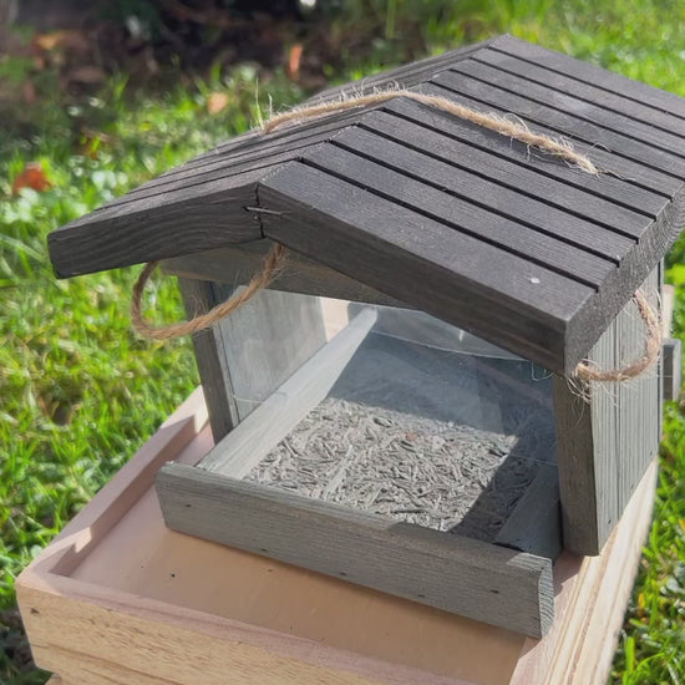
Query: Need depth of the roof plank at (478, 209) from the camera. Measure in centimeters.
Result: 63.2
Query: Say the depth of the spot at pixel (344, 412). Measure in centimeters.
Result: 78.8
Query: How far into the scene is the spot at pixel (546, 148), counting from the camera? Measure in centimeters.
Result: 67.3
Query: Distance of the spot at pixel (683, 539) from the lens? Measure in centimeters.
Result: 86.4
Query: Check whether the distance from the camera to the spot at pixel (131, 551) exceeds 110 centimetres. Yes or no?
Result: No.
